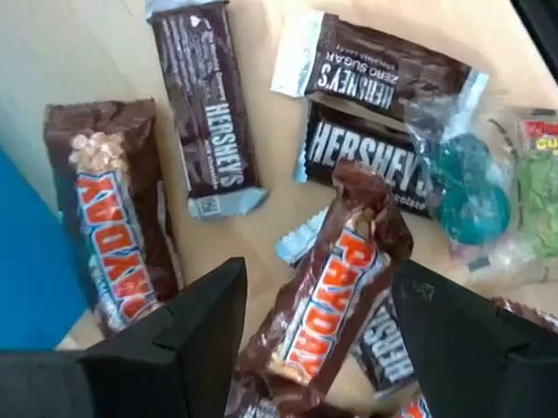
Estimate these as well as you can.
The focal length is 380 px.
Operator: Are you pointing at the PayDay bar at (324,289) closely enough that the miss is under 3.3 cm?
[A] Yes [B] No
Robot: [A]
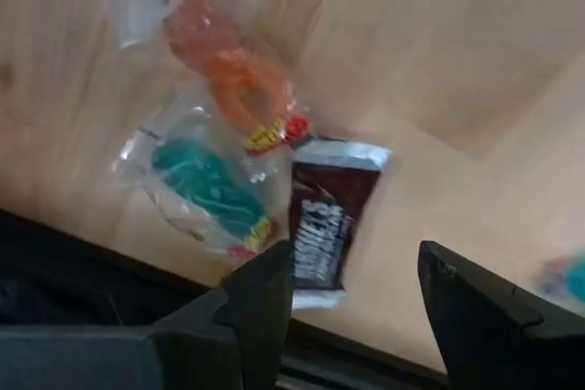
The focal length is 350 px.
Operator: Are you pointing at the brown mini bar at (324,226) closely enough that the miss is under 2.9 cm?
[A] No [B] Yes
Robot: [B]
